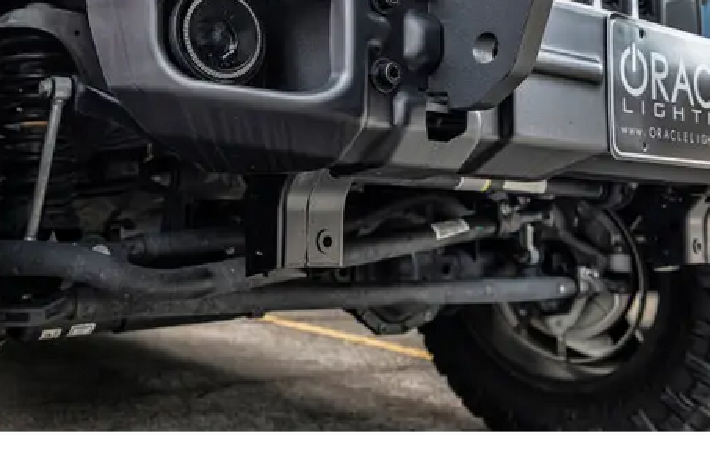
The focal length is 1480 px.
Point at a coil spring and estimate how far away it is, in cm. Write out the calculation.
Location: (28, 132)
Edge pixels: (21, 32), (46, 231)
Size in the image = √((46 - 21)² + (231 - 32)²) = 201 px
Physical size ≈ 30.9 cm
Depth = focal length × physical size / size in the image = 1480 × 30.9 / 201 = 227.5 cm
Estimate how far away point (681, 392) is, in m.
2.82
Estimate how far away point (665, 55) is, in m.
2.30
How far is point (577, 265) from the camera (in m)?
2.91
